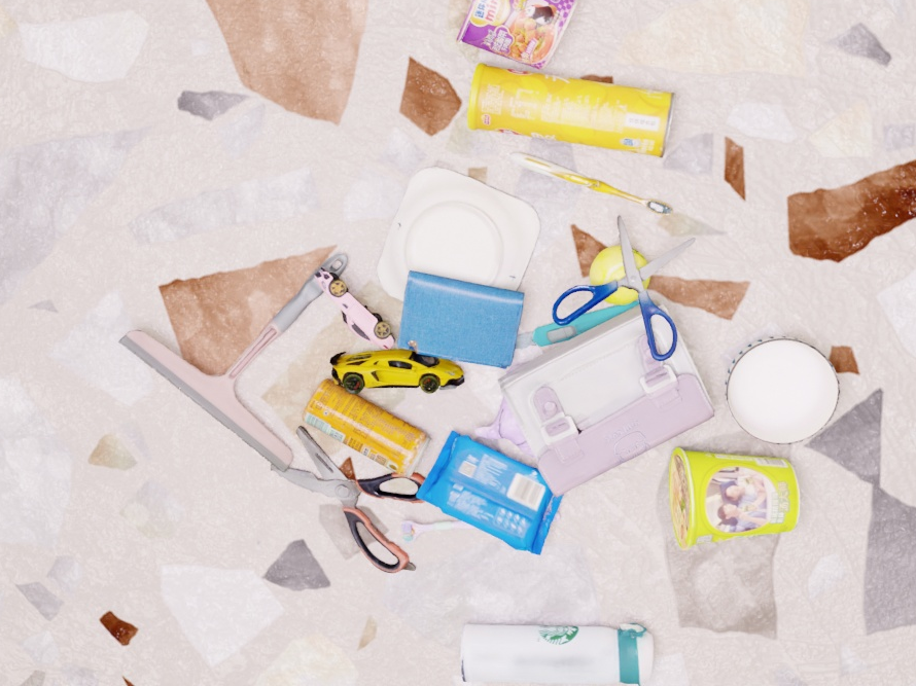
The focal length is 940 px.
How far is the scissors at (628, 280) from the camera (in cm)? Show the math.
Edge pixels: (555, 300), (678, 344)
Physical size across the line of sight ~ 13.6 cm
Apparent size = sqrt((678 - 555)**2 + (344 - 300)**2) = 131 px
Distance = focal length * physical size / apparent size = 940 * 13.6 / 131 = 97.6 cm
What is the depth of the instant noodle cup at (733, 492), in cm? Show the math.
Edge pixels: (667, 497), (799, 497)
Physical size across the line of sight ~ 14.5 cm
Apparent size = 799 - 667 = 132 px
Distance = focal length * physical size / apparent size = 940 * 14.5 / 132 = 103.3 cm
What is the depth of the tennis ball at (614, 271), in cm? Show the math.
Edge pixels: (618, 245), (618, 305)
Physical size across the line of sight ~ 6.6 cm
Apparent size = 305 - 245 = 60 px
Distance = focal length * physical size / apparent size = 940 * 6.6 / 60 = 103.4 cm
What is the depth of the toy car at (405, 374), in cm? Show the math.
Edge pixels: (331, 371), (463, 369)
Physical size across the line of sight ~ 15.1 cm
Apparent size = sqrt((463 - 331)**2 + (371 - 369)**2) = 132 px
Distance = focal length * physical size / apparent size = 940 * 15.1 / 132 = 107.5 cm
